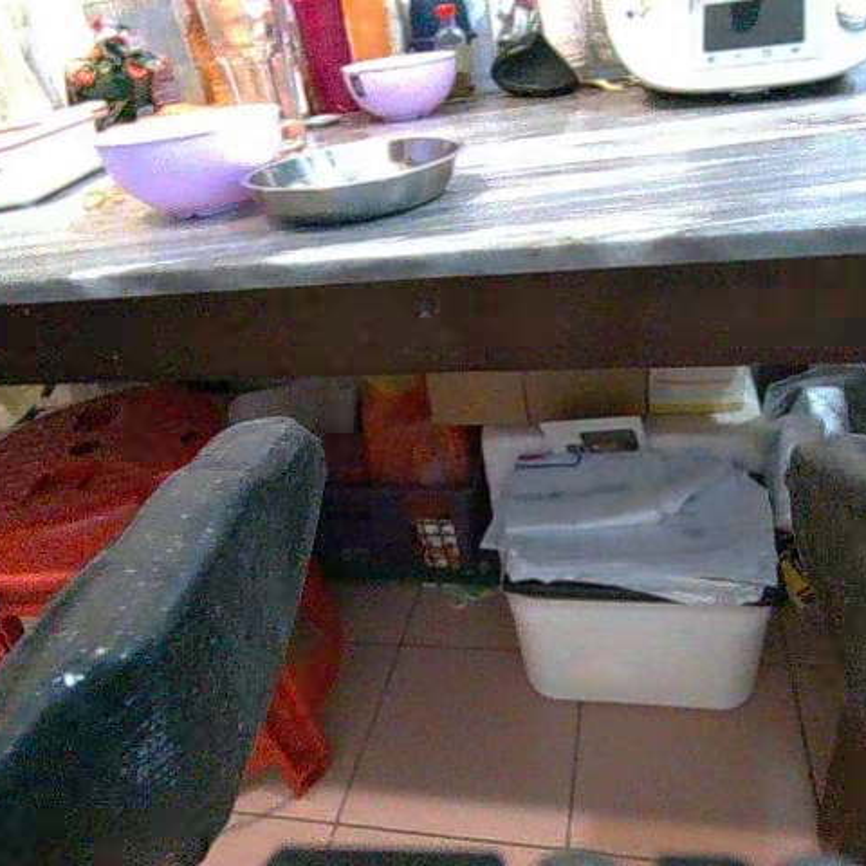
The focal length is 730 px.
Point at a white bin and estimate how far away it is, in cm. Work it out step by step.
Pixel: (661, 654)
Edges: (521, 647), (759, 659)
Span in the image = √((759 − 521)² + (659 − 647)²) = 238 px
Actual span ≈ 29.3 cm
Distance from the camera = focal length × actual span / span in the image = 730 × 29.3 / 238 = 89.9 cm
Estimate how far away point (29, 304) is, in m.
0.509
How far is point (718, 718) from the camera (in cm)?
94.1
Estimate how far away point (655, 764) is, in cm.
90.1
